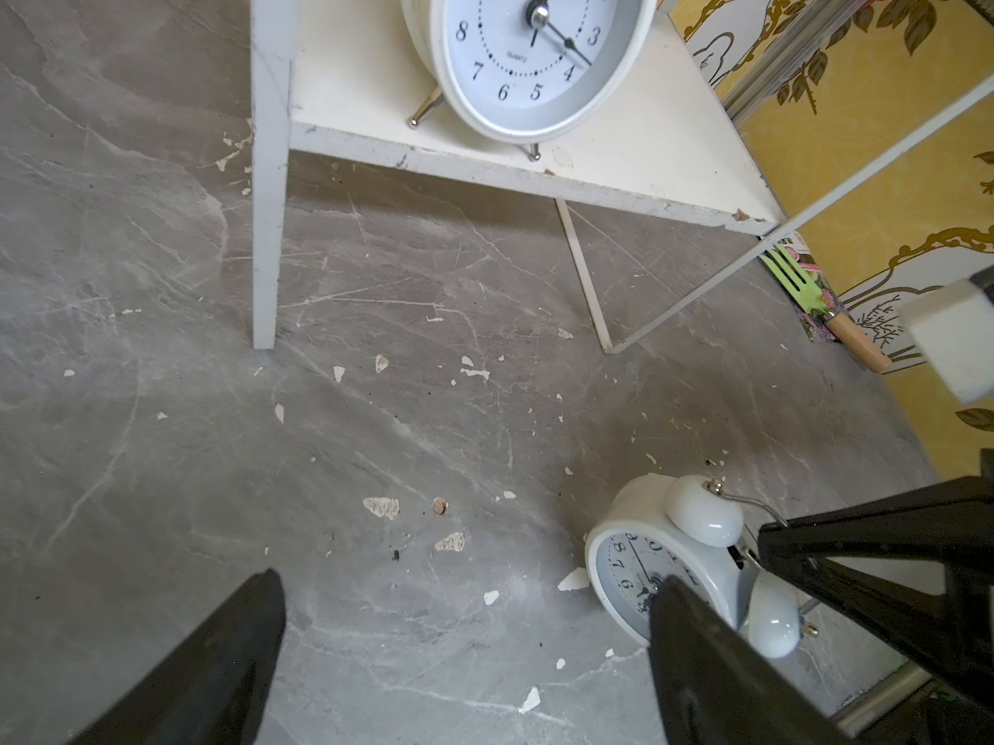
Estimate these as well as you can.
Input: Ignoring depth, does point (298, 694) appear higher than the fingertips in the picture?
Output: No.
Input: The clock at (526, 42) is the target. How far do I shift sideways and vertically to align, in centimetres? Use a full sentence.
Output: You point straight at the clock at (526, 42) after moving 2.3 cm to the right and 10.9 cm up.
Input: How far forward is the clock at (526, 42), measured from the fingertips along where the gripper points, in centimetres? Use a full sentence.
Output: Depth-wise, along the approach, the clock at (526, 42) lies in front of the fingers by 11.4 cm.
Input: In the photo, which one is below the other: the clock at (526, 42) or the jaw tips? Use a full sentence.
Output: The jaw tips appear below the clock at (526, 42) in the photo.
